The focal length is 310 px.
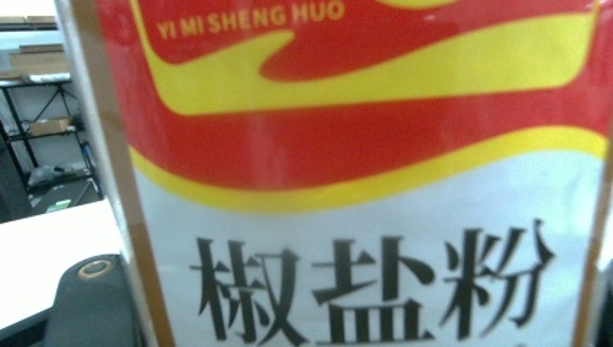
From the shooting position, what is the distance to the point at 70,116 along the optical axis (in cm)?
244.0

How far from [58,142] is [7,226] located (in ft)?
8.991

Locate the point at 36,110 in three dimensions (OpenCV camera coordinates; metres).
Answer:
(-2.128, -0.501, 2.454)

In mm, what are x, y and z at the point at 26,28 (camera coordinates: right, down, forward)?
(-1967, -1025, 2194)

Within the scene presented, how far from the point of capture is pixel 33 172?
7.897 ft

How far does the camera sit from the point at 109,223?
0.316m

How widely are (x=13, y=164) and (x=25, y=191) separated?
0.563ft

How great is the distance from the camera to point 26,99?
2413mm

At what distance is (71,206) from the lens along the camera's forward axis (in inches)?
47.19

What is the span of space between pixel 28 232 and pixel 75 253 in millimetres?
99

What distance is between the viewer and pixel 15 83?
217.2 centimetres

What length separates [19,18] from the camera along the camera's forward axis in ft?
6.992

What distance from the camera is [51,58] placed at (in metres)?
2.263

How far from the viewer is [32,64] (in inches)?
87.51

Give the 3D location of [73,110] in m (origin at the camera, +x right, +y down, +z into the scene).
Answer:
(-1.916, -0.521, 2.551)
